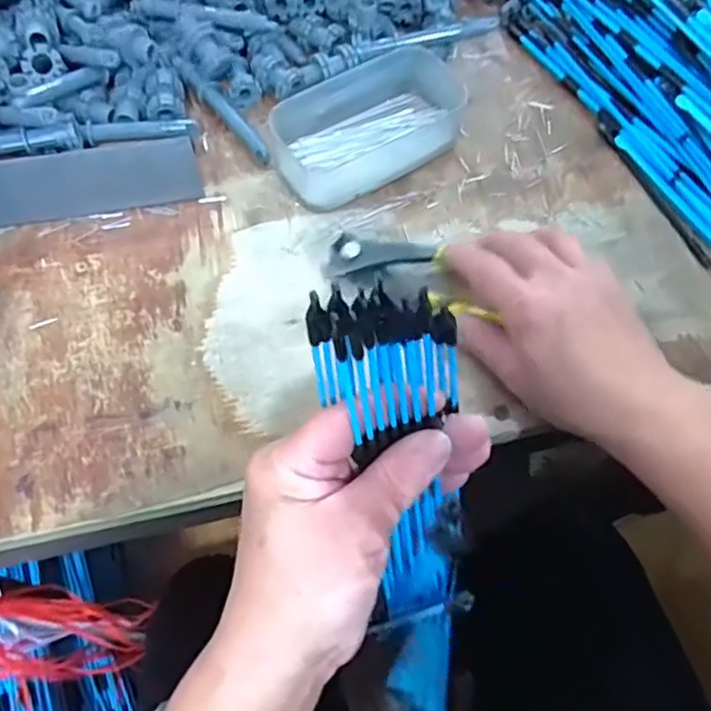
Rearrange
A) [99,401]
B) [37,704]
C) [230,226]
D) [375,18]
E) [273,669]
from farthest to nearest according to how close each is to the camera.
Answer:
[37,704]
[375,18]
[230,226]
[99,401]
[273,669]

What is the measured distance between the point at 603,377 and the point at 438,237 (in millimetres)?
145

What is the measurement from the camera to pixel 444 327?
0.769 feet

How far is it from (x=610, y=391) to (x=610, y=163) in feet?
0.649

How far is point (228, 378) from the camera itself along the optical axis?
358 mm

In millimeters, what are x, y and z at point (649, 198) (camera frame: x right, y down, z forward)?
(184, -98, 418)

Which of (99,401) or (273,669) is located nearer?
(273,669)

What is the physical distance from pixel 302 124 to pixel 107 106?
0.123m

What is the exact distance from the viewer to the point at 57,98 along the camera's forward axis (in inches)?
16.26

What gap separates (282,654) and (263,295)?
0.205m

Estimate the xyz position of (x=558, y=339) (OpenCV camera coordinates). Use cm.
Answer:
(9.4, -0.7, 31.0)

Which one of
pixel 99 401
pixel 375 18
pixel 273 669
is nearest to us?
pixel 273 669

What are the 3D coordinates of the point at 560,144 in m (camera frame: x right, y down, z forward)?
(0.135, -0.139, 0.438)

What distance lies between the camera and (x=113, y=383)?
356 millimetres

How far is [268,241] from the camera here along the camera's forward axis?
1.300 ft

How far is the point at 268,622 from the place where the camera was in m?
0.232

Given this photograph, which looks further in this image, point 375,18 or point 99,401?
point 375,18

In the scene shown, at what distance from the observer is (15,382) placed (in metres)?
0.355

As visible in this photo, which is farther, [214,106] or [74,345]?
[214,106]

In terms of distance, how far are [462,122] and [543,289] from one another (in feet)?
0.577

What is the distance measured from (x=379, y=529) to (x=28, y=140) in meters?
0.318

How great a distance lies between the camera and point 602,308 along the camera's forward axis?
0.317 m

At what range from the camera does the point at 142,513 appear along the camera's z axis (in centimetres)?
33.0
